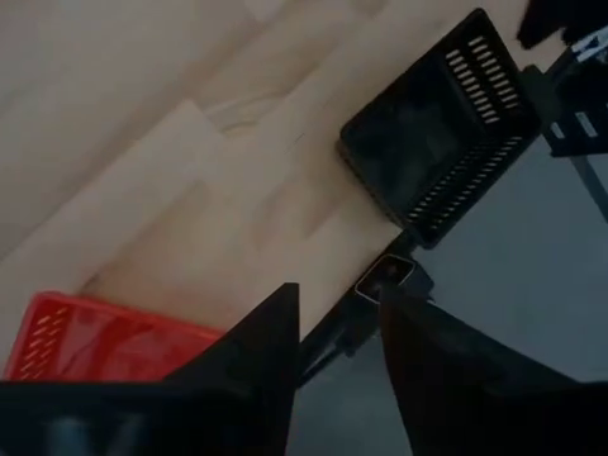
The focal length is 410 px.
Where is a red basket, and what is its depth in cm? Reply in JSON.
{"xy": [89, 341], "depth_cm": 27.7}
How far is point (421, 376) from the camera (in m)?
0.078
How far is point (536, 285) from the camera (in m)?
1.460
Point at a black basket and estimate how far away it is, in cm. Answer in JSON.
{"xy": [435, 139], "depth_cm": 35.6}
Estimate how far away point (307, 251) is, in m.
0.325
